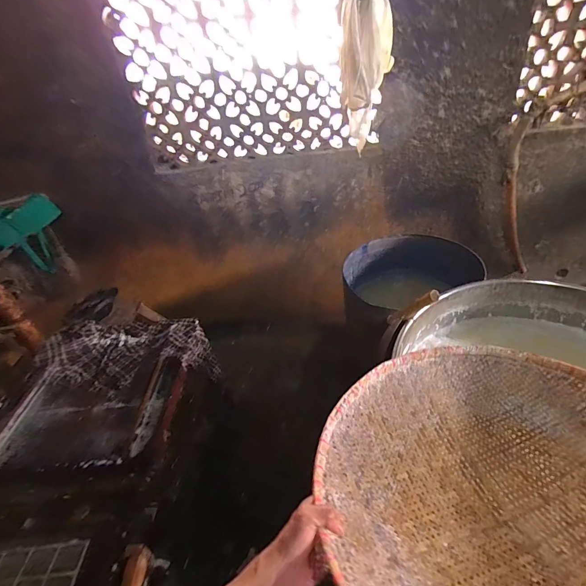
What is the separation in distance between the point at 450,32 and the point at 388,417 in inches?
59.07

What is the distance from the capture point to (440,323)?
3.588 feet

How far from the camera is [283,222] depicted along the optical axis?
192.5 centimetres

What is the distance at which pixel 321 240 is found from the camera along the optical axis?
1.924 meters

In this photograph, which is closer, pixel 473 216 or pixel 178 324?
pixel 178 324

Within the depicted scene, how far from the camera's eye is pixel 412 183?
1.715 meters

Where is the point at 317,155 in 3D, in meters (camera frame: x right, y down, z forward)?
(0.124, -0.677, 1.708)

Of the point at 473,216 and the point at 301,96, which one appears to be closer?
the point at 301,96

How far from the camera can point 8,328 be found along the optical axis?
148.7cm

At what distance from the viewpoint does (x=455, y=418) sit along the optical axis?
2.114 ft

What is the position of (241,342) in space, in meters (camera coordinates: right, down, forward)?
(-0.300, 0.298, 2.114)

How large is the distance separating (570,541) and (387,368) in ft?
1.142

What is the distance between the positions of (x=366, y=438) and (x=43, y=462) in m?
0.875

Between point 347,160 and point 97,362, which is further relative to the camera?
point 347,160

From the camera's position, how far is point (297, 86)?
1515mm

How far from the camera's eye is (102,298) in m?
1.691

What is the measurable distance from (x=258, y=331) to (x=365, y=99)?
1359 mm

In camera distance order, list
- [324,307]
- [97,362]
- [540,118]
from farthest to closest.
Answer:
[324,307]
[540,118]
[97,362]

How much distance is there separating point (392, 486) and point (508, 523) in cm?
16.6

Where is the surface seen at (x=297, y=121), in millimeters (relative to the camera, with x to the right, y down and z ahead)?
(27, -800, 1618)

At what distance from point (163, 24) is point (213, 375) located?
1381 millimetres

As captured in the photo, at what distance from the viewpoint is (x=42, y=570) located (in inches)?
26.95

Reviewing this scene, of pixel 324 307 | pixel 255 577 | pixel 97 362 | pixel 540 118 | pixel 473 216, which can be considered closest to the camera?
pixel 255 577
